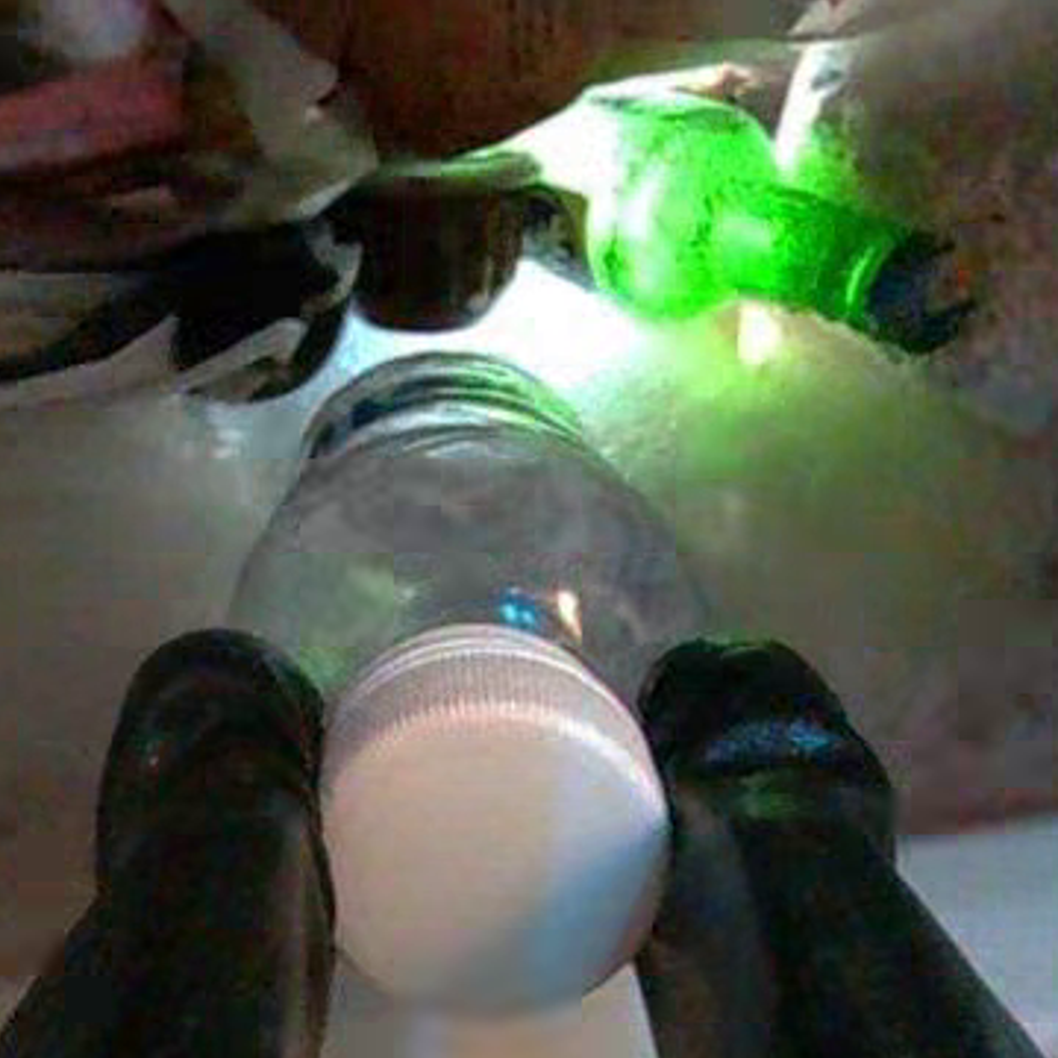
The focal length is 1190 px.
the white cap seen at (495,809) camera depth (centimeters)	8.2
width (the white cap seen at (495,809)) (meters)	0.024
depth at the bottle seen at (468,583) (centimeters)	12.4
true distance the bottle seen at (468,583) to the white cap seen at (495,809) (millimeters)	46
